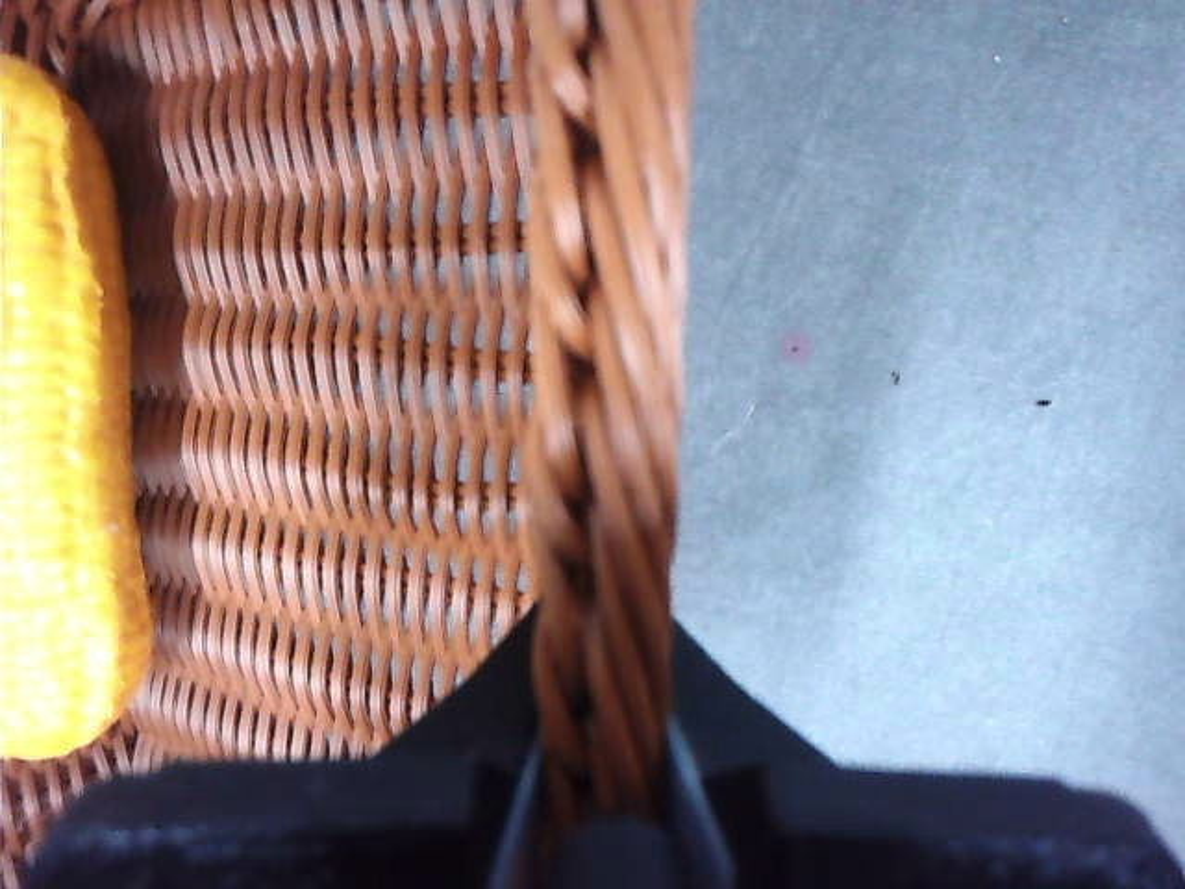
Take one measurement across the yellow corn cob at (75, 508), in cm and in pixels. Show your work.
Physical size ≈ 14.5 cm
Edges: (75, 108), (75, 747)
Size in pixels = 747 - 108 = 639 px
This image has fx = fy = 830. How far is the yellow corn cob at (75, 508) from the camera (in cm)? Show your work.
Depth = focal length * physical size / size in pixels = 830 * 14.5 / 639 = 18.8 cm
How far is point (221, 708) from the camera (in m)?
0.199
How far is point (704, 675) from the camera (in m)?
0.099
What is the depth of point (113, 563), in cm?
19.2
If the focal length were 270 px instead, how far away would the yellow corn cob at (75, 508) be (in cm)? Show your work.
Depth = focal length * physical size / size in pixels = 270 * 14.5 / 639 = 6.1 cm
